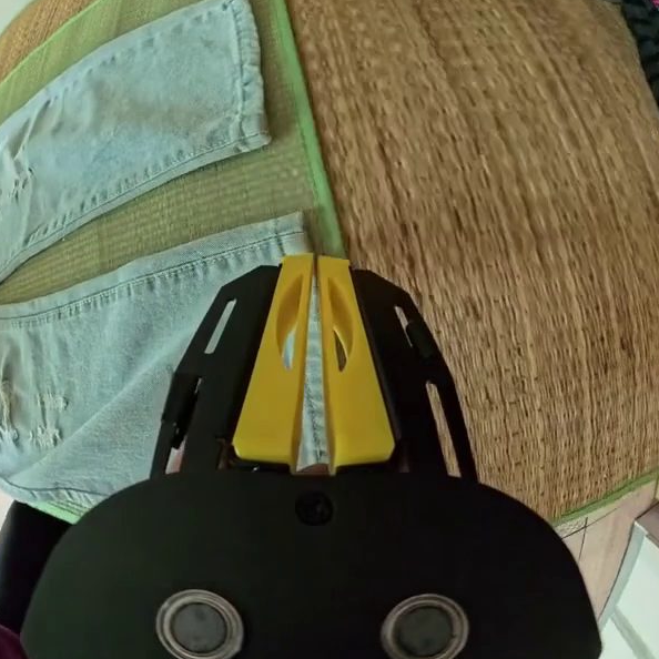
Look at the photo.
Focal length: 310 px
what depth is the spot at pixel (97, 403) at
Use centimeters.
28.4
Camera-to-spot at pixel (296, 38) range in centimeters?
21.9
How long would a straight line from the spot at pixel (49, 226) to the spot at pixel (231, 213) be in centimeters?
27.3
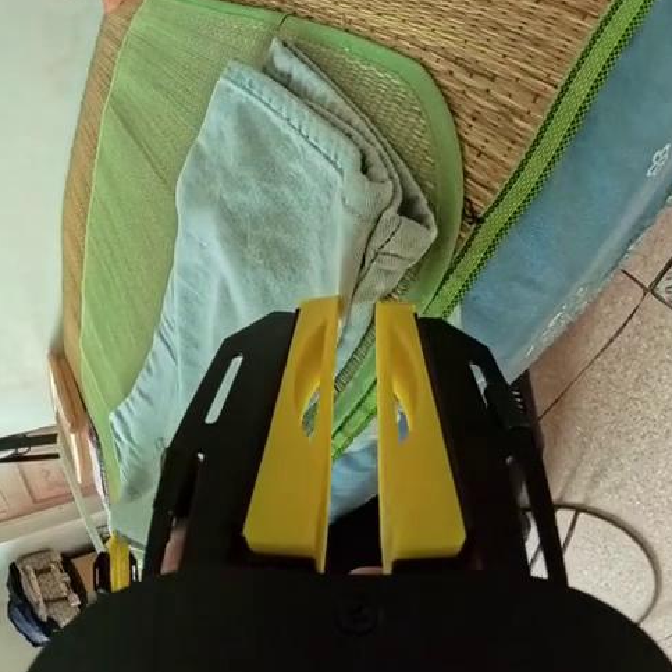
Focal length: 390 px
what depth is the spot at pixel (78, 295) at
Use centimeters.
101.4
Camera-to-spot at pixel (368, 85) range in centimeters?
22.7
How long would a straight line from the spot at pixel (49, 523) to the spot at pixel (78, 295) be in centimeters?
219.0
